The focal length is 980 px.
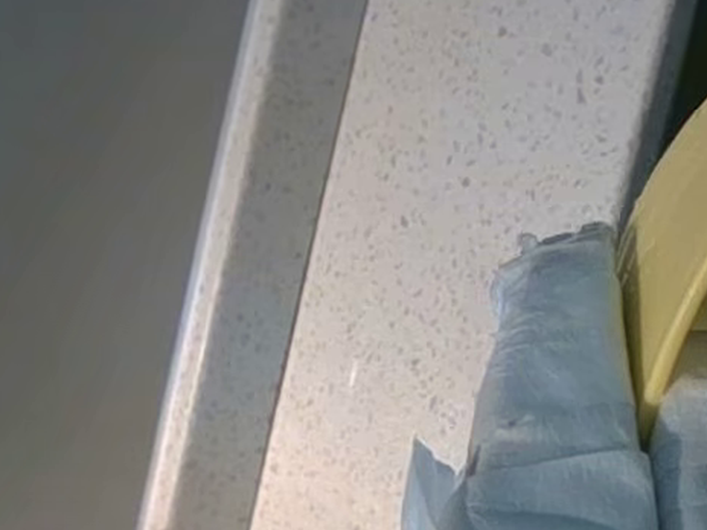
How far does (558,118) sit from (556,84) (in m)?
0.01

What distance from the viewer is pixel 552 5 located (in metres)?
0.36

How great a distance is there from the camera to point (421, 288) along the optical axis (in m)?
0.39

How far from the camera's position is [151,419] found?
16.99 inches

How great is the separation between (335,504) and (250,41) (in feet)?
0.63

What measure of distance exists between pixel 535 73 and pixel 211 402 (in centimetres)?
19.0

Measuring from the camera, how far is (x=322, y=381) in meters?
0.42

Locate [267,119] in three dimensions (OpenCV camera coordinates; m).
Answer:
(-0.033, -0.059, 0.421)

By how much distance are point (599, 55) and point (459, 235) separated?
8.5cm

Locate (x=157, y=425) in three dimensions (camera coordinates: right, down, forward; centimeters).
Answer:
(-8.0, 6.8, 43.3)

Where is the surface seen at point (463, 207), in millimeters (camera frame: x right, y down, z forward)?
(43, -22, 376)

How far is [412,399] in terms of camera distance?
1.254ft

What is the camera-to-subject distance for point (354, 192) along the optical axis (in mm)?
422

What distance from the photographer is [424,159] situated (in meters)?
0.40

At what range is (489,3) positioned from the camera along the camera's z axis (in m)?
0.38

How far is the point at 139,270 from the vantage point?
40.6 centimetres
